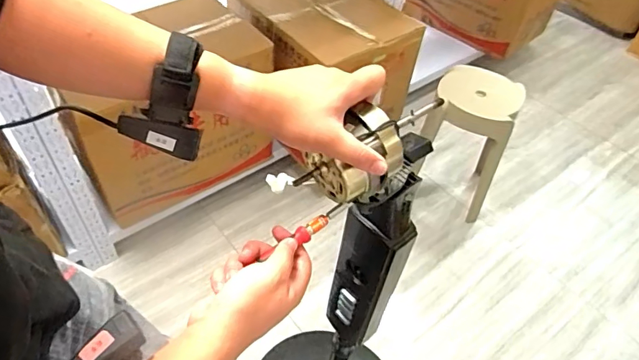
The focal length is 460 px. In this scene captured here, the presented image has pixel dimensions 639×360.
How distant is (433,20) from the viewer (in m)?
2.446

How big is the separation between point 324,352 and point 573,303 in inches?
33.95

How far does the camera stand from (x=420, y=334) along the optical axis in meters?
1.444

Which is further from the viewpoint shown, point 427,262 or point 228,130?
point 427,262

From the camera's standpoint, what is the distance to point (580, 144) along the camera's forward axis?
2.147 m

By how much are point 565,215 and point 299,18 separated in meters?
1.237

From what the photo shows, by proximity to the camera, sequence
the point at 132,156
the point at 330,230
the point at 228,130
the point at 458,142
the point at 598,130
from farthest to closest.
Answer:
the point at 598,130
the point at 458,142
the point at 330,230
the point at 228,130
the point at 132,156

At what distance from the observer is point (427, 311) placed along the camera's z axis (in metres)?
1.506

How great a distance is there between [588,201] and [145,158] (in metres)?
1.679

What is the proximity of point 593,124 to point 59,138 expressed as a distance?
7.346 ft

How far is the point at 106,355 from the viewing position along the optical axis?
31.8cm

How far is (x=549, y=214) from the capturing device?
181.8 cm

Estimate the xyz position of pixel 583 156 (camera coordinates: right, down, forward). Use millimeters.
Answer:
(1120, -95, 2077)

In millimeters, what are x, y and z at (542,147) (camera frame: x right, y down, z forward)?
(972, -139, 2116)

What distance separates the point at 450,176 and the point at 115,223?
126.1 cm

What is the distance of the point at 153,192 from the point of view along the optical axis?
1376mm

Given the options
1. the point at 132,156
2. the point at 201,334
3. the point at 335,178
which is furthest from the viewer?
the point at 132,156

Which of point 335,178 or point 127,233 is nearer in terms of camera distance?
point 335,178

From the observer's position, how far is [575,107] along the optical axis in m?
2.348

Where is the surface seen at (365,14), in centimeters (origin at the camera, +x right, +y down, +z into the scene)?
(14.6, -54.1, 155.3)

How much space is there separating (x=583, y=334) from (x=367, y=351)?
0.694 m

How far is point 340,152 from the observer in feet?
1.311

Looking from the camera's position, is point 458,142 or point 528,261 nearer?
point 528,261
